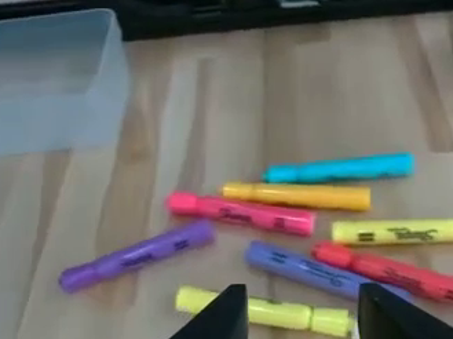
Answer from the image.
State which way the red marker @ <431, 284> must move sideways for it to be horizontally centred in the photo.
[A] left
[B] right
[A] left
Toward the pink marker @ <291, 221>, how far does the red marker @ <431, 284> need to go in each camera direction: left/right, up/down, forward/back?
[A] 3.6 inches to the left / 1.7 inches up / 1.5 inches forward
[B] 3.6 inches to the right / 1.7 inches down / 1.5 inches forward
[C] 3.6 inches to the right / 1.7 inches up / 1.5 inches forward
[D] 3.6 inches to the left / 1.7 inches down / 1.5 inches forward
[A] 3.6 inches to the left / 1.7 inches up / 1.5 inches forward
